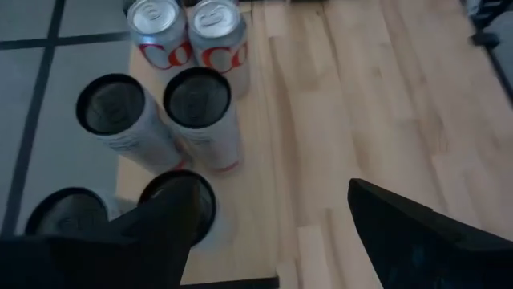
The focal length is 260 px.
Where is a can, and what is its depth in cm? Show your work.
Position in the image: (196, 101)
Edges: (178, 133), (235, 107)
Apparent size = sqrt((235 - 178)^2 + (133 - 107)^2) = 63 px
Real size ≈ 4.9 cm
Depth = focal length * real size / apparent size = 260 * 4.9 / 63 = 20.2 cm
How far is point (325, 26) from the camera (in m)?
0.605
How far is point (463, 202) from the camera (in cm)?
46.2
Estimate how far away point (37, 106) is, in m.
1.514
